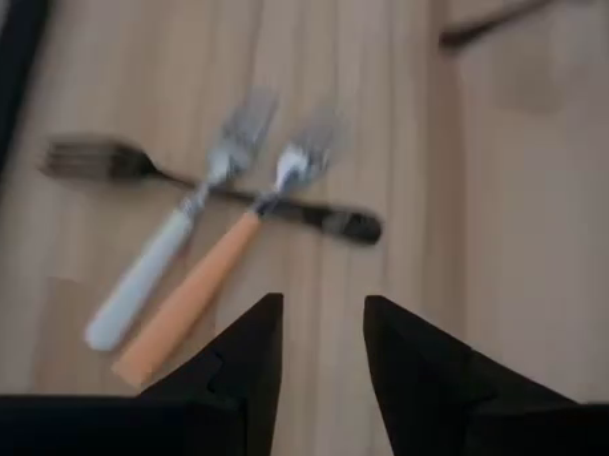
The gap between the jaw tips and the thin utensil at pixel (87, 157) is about 0.199 meters.
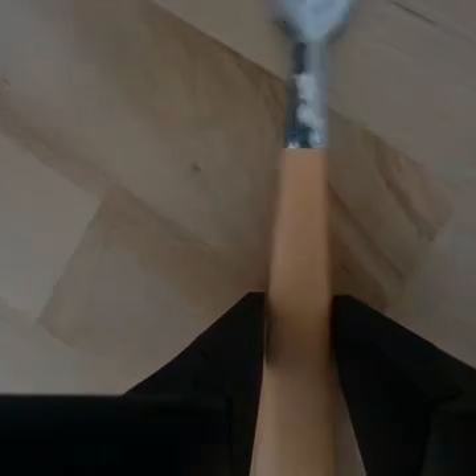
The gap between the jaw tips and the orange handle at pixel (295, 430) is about 0.027 meters.
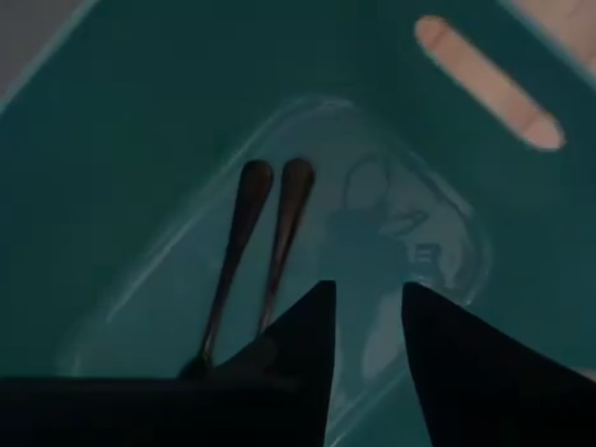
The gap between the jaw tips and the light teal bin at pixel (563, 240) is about 0.092 meters.
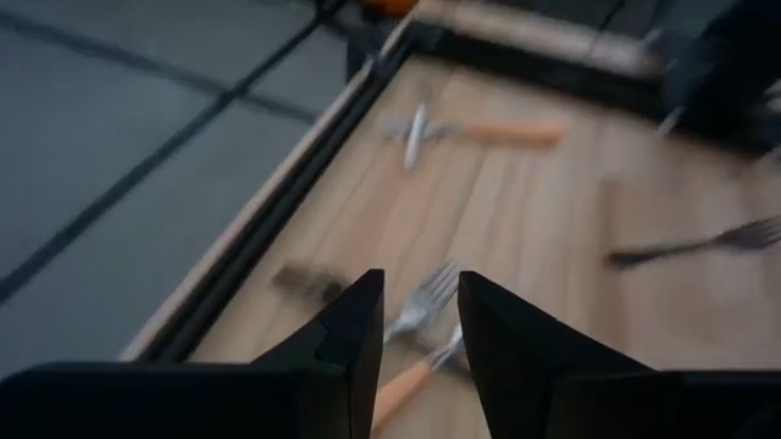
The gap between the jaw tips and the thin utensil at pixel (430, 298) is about 0.188 meters.
